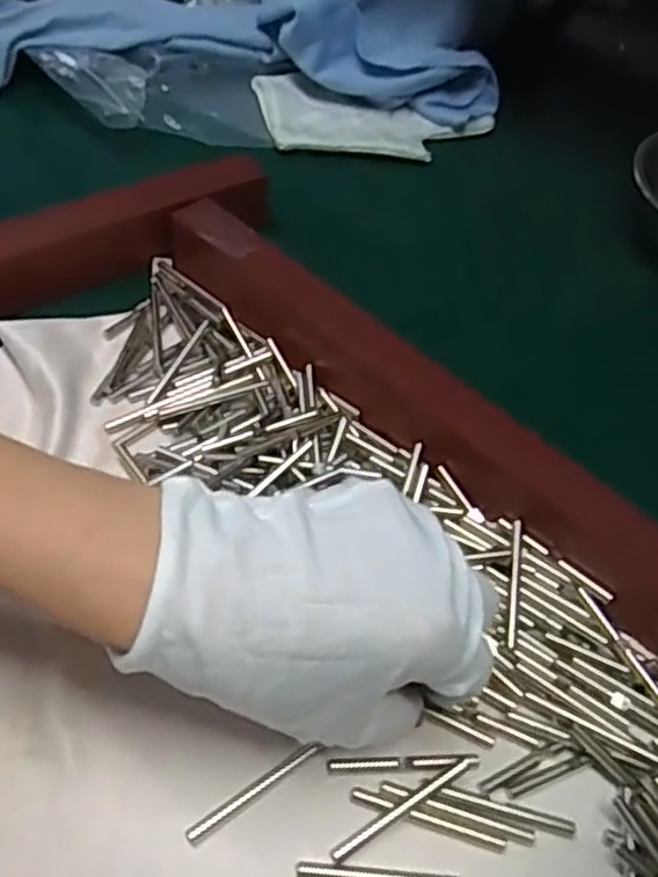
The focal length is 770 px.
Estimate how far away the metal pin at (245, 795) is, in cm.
26.4
